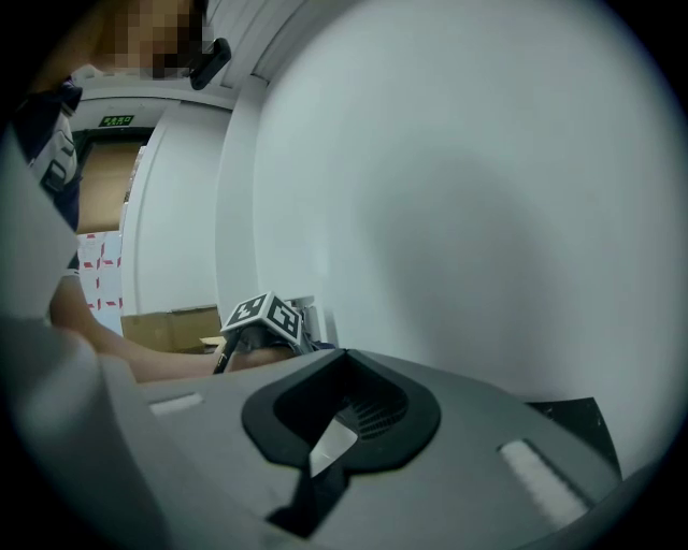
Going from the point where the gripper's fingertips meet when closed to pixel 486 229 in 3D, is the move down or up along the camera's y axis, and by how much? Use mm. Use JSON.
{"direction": "up", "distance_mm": 110}

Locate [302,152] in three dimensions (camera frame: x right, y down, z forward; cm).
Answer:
(-14.1, -39.3, 44.8)

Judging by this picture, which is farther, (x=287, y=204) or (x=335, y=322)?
(x=287, y=204)

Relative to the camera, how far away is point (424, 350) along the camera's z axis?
239 millimetres

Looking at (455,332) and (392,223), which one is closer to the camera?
(455,332)

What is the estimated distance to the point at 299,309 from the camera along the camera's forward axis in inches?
13.19

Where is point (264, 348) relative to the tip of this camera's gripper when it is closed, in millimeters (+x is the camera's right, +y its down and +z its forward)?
(-96, 44, 77)

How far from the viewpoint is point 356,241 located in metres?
0.326

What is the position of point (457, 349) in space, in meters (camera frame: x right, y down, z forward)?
(0.167, 0.116, 0.202)

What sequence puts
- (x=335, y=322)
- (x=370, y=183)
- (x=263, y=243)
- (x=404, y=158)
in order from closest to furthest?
1. (x=404, y=158)
2. (x=370, y=183)
3. (x=335, y=322)
4. (x=263, y=243)

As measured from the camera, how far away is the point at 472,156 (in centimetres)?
16.6

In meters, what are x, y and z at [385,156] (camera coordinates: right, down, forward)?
(0.074, -0.219, 0.263)

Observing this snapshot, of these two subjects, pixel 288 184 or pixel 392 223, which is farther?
pixel 288 184

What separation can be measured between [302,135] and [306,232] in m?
0.359

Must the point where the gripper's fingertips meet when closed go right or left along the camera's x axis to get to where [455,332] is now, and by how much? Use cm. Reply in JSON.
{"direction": "right", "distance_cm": 16.9}

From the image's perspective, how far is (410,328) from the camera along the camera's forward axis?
10.10 inches

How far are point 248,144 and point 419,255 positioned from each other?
1208 mm

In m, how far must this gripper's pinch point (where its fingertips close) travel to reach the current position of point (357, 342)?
0.257

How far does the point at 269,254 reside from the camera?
2.076 ft

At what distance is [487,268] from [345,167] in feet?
1.114

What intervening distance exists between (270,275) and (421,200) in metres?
0.611

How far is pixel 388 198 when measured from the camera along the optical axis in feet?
0.881

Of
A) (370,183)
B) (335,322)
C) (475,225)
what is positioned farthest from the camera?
(335,322)

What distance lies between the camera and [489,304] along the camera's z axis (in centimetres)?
17.3

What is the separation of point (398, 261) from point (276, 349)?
0.226m

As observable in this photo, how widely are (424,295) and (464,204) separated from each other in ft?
0.485

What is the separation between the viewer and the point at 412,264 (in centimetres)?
24.9
